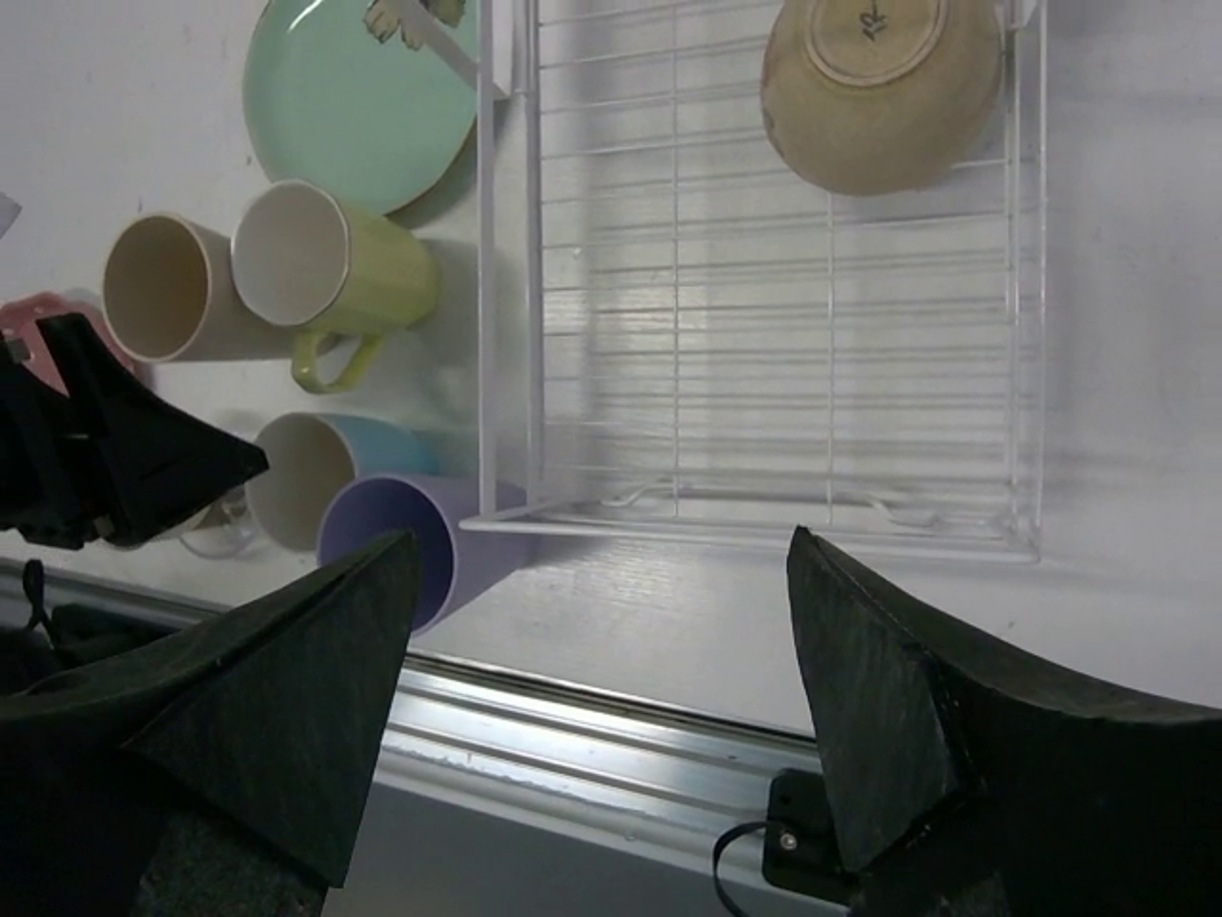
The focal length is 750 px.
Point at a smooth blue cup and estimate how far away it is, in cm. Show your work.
Position in the image: (319, 453)
Edges: (251, 510), (391, 424)
Span in the image = √((391 − 251)² + (510 − 424)²) = 164 px
Physical span ≈ 9.7 cm
Distance from the camera = focal length × physical span / span in the image = 750 × 9.7 / 164 = 44.4 cm
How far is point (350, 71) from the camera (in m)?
0.528
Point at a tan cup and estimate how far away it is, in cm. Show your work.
Position in the image: (875, 86)
Edges: (762, 98), (995, 98)
Span in the image = 995 − 762 = 233 px
Physical span ≈ 10.8 cm
Distance from the camera = focal length × physical span / span in the image = 750 × 10.8 / 233 = 34.8 cm
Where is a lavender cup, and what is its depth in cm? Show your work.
Position in the image: (464, 564)
Edges: (346, 487), (489, 587)
Span in the image = √((489 − 346)² + (587 − 487)²) = 174 px
Physical span ≈ 9.3 cm
Distance from the camera = focal length × physical span / span in the image = 750 × 9.3 / 174 = 40.1 cm
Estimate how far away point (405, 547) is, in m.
0.144
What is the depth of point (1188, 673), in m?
0.387
